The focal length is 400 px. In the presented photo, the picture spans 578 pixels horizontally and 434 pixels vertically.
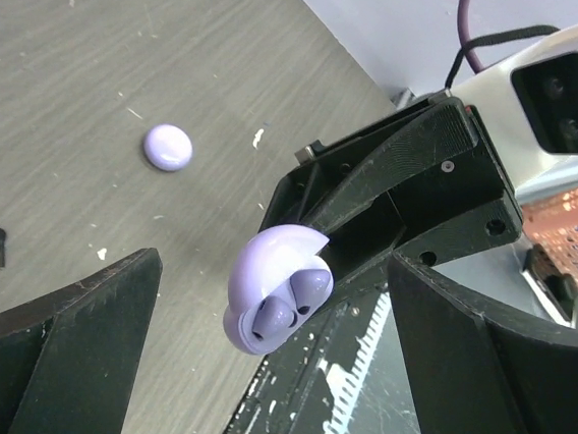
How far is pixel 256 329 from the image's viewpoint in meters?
0.144

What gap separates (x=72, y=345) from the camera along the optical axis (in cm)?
8.5

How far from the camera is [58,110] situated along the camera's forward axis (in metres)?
0.368

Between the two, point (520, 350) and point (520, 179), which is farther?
point (520, 179)

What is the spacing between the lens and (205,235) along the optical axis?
0.419 m

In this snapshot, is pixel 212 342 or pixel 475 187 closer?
pixel 475 187

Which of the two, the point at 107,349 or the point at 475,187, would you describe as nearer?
the point at 107,349

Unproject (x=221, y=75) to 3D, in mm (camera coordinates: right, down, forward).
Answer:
(-85, -176, 494)

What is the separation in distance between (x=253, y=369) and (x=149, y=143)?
0.826 ft

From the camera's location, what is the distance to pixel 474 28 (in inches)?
23.50

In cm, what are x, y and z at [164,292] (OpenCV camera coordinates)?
(-11.9, 7.2, 37.7)

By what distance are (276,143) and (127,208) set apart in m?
0.213

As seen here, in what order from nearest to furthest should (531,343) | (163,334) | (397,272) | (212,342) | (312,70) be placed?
(531,343), (397,272), (163,334), (212,342), (312,70)

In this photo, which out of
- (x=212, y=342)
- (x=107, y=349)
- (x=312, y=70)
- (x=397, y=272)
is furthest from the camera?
(x=312, y=70)

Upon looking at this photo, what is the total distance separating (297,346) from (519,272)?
0.543m

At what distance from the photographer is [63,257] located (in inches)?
13.20

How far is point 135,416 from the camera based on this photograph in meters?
0.333

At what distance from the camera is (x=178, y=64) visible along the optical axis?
1.516 feet

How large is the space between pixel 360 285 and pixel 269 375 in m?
0.275

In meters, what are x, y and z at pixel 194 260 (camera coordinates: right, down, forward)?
(-0.096, 0.044, 0.404)

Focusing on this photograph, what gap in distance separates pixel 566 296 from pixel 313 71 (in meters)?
0.650

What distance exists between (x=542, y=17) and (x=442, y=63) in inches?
5.72

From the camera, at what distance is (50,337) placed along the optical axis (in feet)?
0.250
